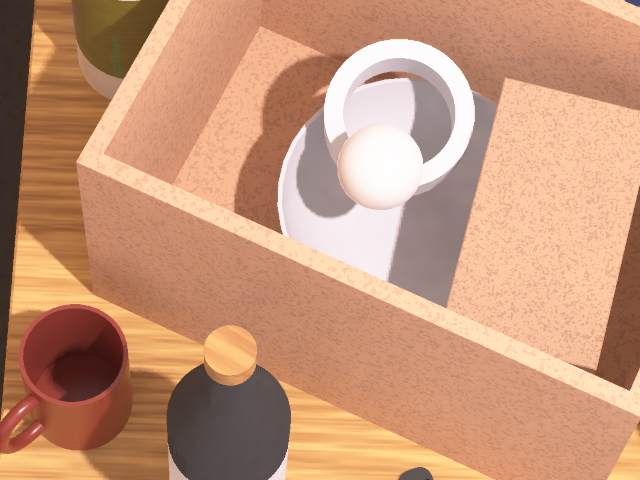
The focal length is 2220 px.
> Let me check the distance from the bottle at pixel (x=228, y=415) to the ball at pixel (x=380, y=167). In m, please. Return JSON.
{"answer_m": 0.22}
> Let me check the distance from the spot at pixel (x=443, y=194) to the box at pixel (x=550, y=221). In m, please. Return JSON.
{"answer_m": 0.17}
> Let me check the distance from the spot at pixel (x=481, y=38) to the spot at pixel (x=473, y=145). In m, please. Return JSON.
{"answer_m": 0.09}
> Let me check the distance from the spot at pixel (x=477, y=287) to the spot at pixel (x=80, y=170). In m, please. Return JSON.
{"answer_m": 0.26}
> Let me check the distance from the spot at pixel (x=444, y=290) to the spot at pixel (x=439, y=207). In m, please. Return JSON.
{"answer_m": 0.07}
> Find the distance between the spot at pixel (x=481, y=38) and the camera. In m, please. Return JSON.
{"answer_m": 1.54}
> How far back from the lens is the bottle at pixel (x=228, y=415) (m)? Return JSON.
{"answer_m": 1.30}
